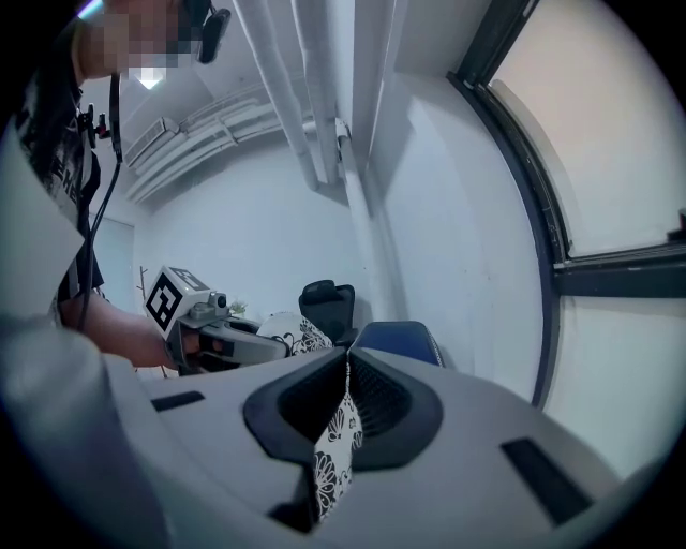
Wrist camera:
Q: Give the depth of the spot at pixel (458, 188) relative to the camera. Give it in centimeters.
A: 35.9
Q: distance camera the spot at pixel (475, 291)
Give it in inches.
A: 15.1
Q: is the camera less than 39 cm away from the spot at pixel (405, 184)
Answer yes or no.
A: No
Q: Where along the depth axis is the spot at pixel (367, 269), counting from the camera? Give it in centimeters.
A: 96.6
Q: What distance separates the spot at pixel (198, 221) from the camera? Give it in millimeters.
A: 1550
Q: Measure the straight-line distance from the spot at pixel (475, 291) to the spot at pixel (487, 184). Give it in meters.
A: 0.305
